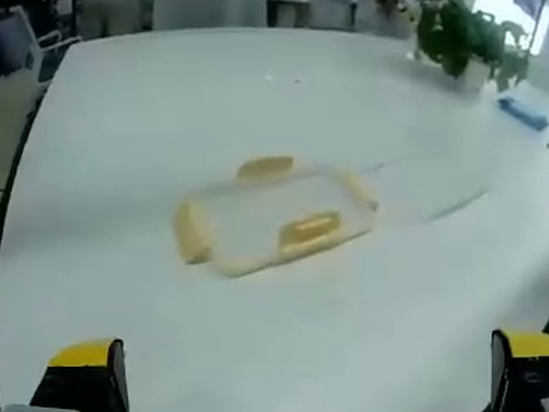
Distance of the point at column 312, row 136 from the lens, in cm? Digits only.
45.2
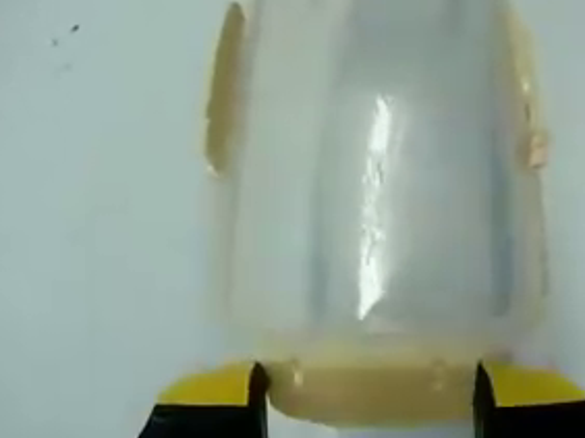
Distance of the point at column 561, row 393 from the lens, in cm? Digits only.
7.9
